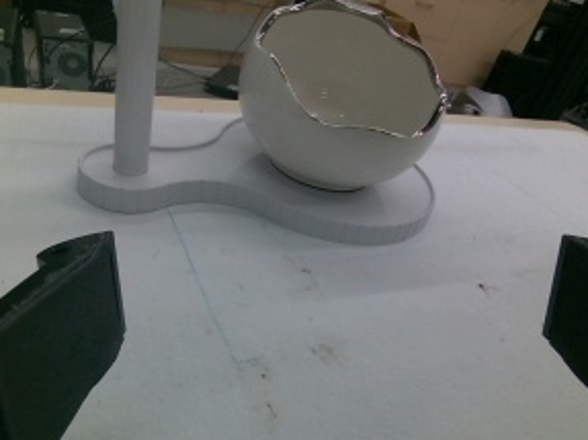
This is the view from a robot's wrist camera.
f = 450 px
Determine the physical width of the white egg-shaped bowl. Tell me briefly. 0.132 m, roughly.
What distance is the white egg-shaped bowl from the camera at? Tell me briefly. About 0.343 m.
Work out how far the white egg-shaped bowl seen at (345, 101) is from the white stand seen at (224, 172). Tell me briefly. Roughly 0.117 m in a straight line.
